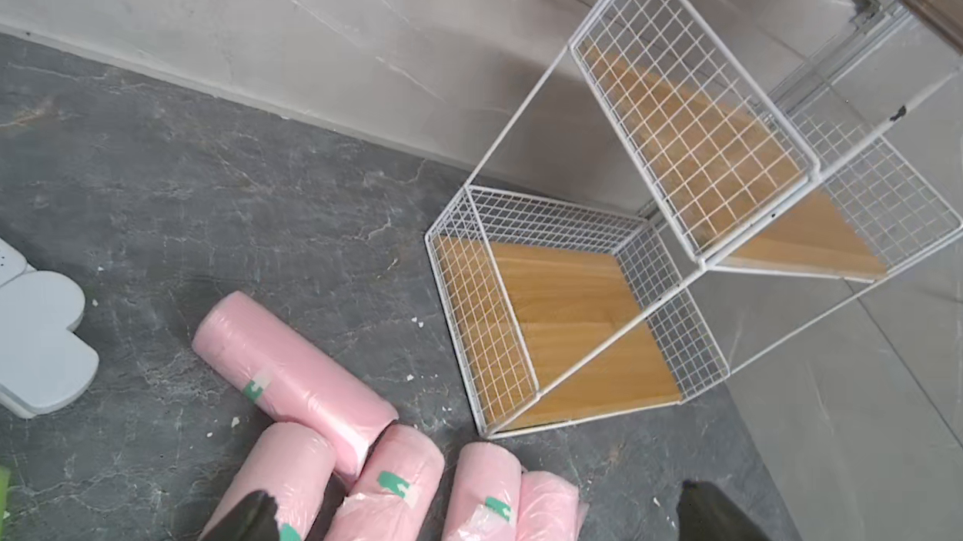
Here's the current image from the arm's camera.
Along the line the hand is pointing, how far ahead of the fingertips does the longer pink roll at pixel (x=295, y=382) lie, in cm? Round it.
Still 19 cm.
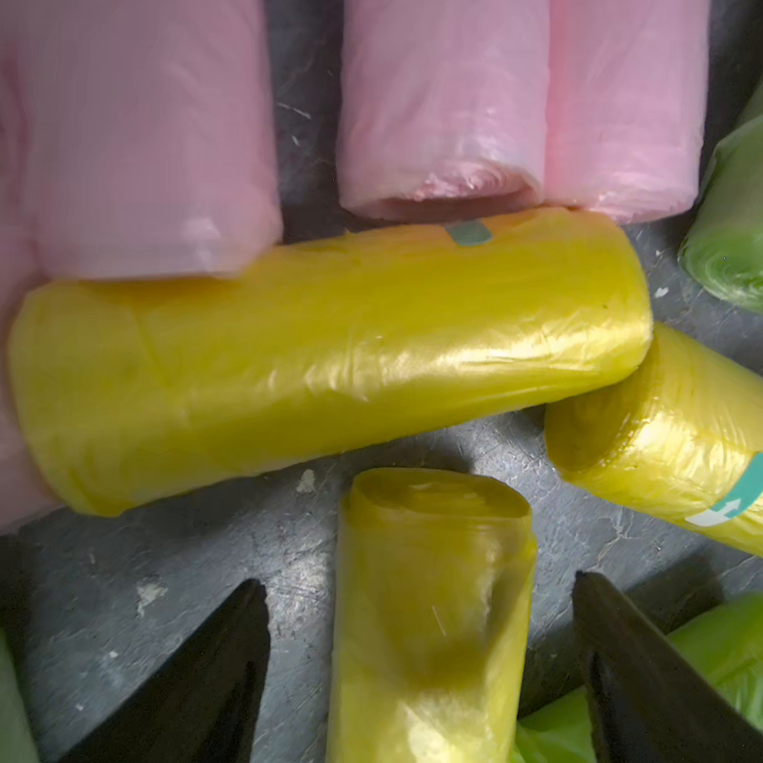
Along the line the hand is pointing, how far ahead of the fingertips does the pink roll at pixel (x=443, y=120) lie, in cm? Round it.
Still 4 cm.
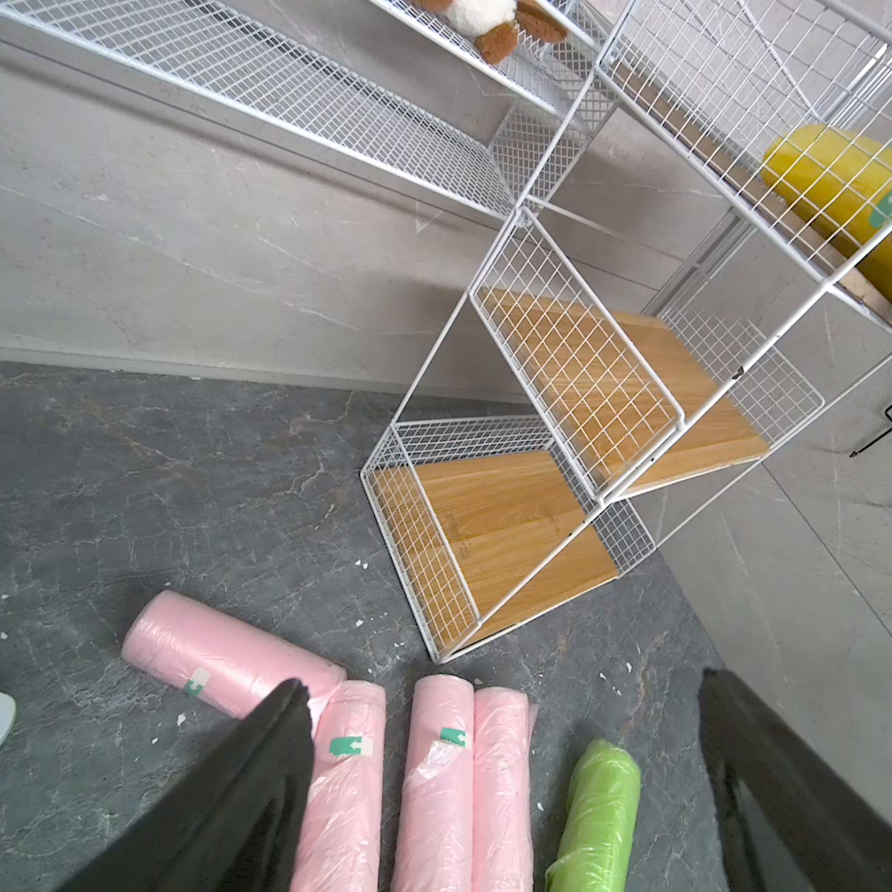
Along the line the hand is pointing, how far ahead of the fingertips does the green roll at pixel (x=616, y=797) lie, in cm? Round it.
Still 17 cm.
